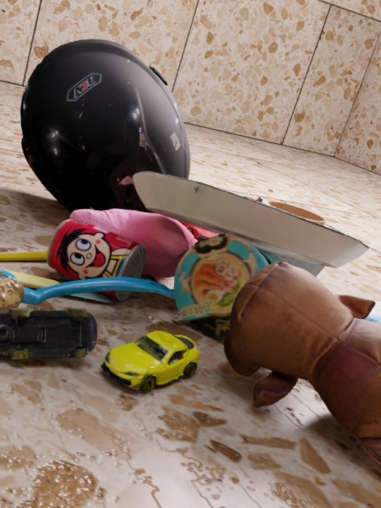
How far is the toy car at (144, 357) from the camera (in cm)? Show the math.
Opposite edges: (108, 374), (196, 344)
True span ≈ 8.1 cm
Span in the image = √((196 − 108)² + (374 − 344)²) = 93 px
Focal length ≈ 650 px
Depth = focal length × true span / span in the image = 650 × 8.1 / 93 = 56.6 cm
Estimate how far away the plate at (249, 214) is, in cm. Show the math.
Opposite edges: (133, 179), (356, 258)
True span ≈ 25.9 cm
Span in the image = √((356 − 133)² + (258 − 179)²) = 237 px
Depth = focal length × true span / span in the image = 650 × 25.9 / 237 = 71.0 cm
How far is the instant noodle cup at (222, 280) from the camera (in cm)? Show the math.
Opposite edges: (248, 242), (188, 324)
True span ≈ 11.2 cm
Span in the image = √((248 − 188)² + (324 − 242)²) = 102 px
Depth = focal length × true span / span in the image = 650 × 11.2 / 102 = 71.4 cm
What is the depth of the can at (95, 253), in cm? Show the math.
Opposite edges: (50, 242), (142, 275)
True span ≈ 10.7 cm
Span in the image = √((142 − 50)² + (275 − 242)²) = 98 px
Depth = focal length × true span / span in the image = 650 × 10.7 / 98 = 71.0 cm
